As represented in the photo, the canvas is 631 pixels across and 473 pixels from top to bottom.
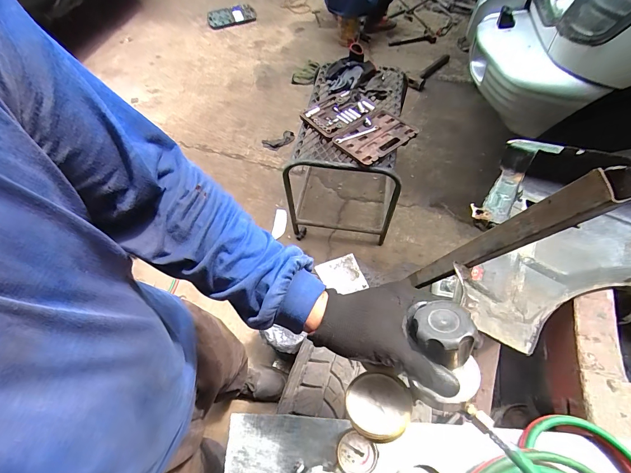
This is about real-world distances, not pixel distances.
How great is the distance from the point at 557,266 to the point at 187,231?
784 mm

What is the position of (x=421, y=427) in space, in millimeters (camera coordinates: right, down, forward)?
(173, 313, 537)

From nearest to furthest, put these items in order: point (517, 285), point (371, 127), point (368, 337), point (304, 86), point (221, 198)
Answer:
1. point (368, 337)
2. point (221, 198)
3. point (517, 285)
4. point (371, 127)
5. point (304, 86)

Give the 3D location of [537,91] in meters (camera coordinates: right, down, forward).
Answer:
(0.769, -0.501, 1.141)

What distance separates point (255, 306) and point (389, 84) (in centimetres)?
140.0

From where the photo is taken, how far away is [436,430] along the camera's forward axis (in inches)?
21.02

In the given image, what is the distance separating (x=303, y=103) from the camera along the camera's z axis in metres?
2.27

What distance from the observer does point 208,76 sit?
7.973 feet

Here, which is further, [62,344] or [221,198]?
[221,198]

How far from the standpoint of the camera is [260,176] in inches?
74.64

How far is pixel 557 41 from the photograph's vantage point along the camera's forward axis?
109.3 cm

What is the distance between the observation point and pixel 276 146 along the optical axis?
6.625 feet

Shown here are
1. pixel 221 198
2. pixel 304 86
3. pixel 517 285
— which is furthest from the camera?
pixel 304 86

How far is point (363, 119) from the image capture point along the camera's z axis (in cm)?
131.7

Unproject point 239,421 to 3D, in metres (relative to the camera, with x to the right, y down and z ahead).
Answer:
(-0.122, 0.299, 0.532)

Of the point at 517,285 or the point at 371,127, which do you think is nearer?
the point at 517,285

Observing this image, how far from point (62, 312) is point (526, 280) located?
785mm

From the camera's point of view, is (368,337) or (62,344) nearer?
(62,344)

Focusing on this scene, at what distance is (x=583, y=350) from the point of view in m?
0.65

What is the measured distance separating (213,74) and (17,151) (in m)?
2.56

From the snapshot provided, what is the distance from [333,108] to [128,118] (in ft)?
3.85

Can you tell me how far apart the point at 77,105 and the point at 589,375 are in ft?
2.87

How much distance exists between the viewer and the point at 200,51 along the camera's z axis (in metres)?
2.49
